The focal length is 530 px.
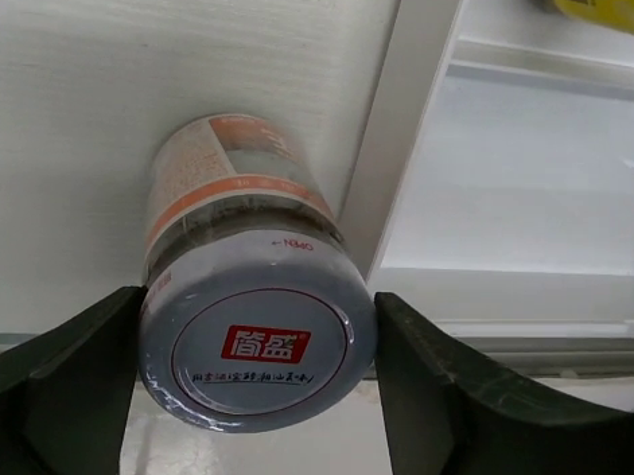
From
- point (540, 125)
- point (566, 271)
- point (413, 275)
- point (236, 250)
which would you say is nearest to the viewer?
point (236, 250)

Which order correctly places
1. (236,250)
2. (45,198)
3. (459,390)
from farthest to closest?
(45,198) > (236,250) > (459,390)

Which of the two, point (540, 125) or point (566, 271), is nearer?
point (540, 125)

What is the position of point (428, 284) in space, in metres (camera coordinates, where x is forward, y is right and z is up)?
(0.246, 0.051, -0.022)

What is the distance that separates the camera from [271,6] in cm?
17.9

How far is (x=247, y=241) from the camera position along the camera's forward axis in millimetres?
122

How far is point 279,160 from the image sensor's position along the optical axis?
16.2 cm

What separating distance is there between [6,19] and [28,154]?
0.152ft

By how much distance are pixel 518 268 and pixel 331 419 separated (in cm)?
12.9

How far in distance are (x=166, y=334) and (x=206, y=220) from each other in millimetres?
30

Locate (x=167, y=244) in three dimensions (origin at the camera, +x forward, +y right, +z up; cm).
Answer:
(13.1, -3.8, -0.2)

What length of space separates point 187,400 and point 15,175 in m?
0.117

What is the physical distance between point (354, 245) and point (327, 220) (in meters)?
0.072

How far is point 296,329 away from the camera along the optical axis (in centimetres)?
12.6

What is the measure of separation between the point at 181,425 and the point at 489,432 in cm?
23.9

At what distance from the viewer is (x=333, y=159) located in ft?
0.707

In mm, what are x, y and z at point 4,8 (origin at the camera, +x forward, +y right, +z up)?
(159, -98, 72)

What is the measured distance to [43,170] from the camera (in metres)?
0.189

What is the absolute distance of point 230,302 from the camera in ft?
0.389

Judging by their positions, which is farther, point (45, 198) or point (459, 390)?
point (45, 198)

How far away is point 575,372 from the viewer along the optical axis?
0.342 m

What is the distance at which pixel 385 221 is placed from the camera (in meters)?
0.189

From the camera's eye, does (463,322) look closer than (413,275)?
Yes
